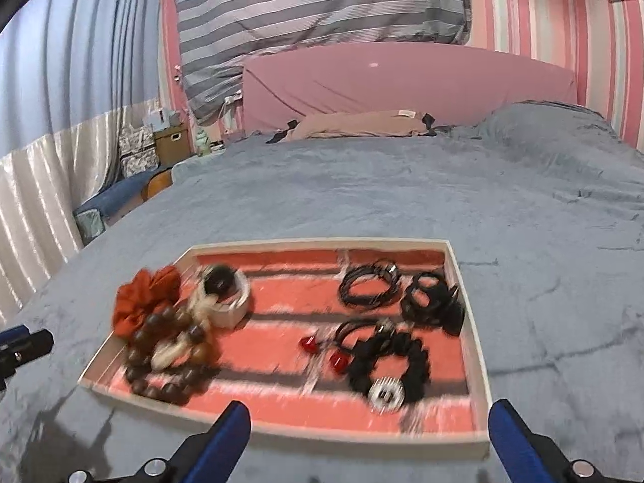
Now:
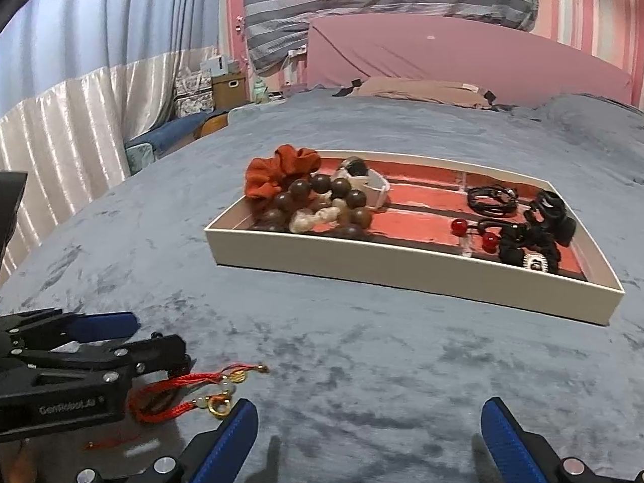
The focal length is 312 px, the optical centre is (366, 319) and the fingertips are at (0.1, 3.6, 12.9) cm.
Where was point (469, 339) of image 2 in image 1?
out of view
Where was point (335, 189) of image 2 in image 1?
[180, 322]
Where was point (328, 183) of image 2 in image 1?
[173, 317]
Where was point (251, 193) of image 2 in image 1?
[116, 331]
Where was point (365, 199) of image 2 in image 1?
[203, 333]
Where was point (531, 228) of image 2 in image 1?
[400, 329]
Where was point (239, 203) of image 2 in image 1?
[111, 338]
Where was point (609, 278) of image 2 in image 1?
[482, 403]
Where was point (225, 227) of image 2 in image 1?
[93, 377]
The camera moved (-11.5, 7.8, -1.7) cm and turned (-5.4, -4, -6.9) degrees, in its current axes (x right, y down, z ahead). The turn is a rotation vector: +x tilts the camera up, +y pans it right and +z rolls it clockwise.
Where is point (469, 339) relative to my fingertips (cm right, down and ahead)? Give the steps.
In image 1: out of view, so can't triangulate
Depth ≈ 18.5 cm
Right of the camera ≈ 6.4 cm
Down from the camera ≈ 1.2 cm
From the fingertips = (right, down, depth) - fingertips = (6.4, 1.2, 18.5) - (0.1, 3.6, 12.9) = (6.3, -2.4, 5.6) cm
Would the fingertips close on that exact spot? no
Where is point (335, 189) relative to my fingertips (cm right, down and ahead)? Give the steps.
In image 1: (180, 322)
Lens distortion: too large to triangulate
Depth ≈ 26.0 cm
Right of the camera ≈ -2.8 cm
Down from the camera ≈ -11.5 cm
From the fingertips = (right, down, depth) - fingertips = (-2.8, -11.5, 26.0) - (0.1, 3.6, 12.9) = (-2.9, -15.1, 13.1) cm
Would the fingertips close on that exact spot? no
